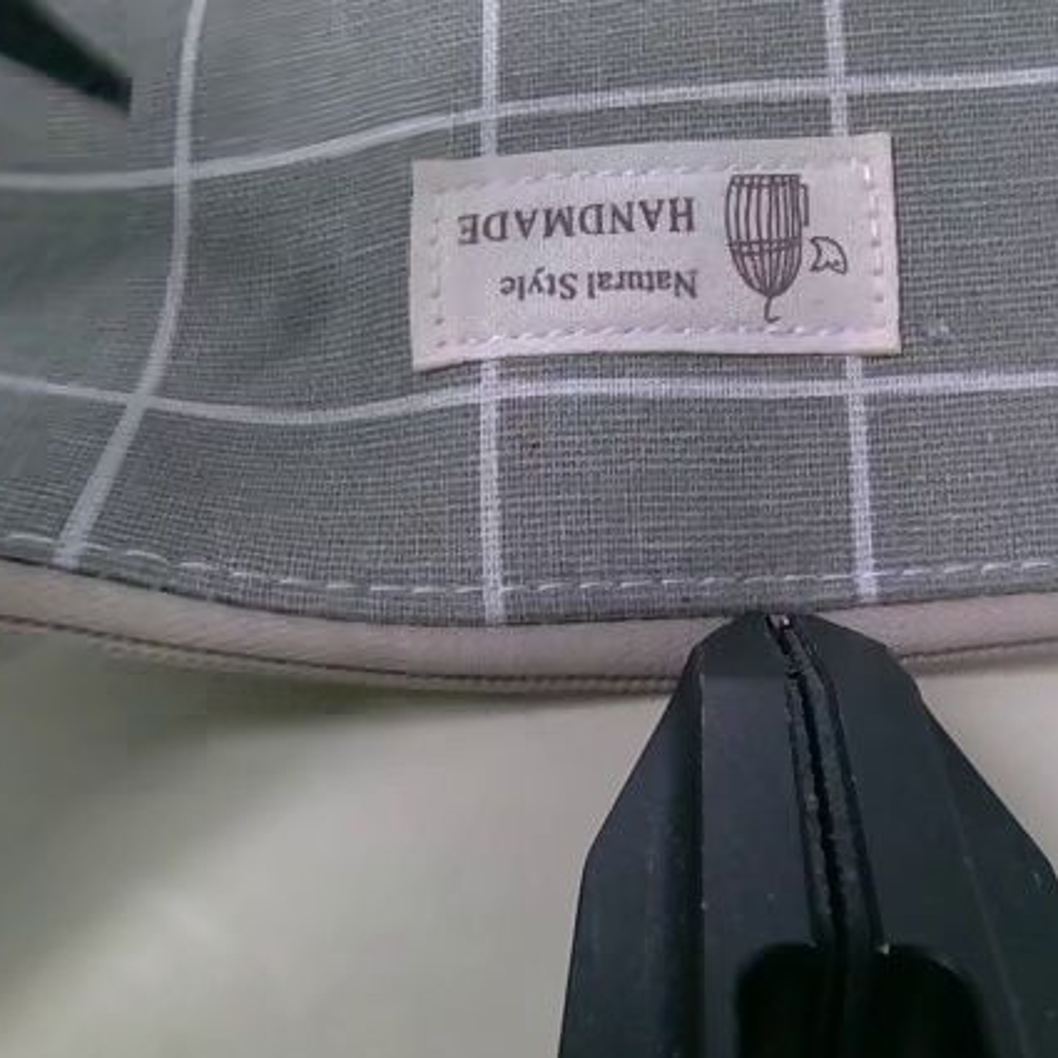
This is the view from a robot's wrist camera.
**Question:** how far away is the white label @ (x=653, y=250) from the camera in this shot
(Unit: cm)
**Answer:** 10.2 centimeters.

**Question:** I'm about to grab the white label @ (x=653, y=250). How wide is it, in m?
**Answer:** 0.022 meters.

